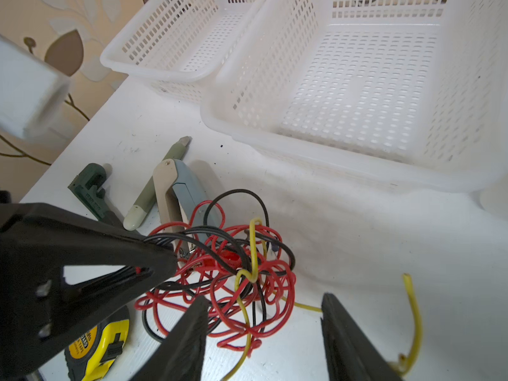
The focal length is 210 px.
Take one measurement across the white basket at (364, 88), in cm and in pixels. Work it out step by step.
True size ≈ 25.1 cm
Opposite edges: (218, 75), (502, 97)
Size in pixels = √((502 - 218)² + (97 - 75)²) = 285 px
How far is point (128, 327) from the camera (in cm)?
25.1
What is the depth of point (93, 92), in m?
0.543
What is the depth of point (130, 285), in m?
0.129
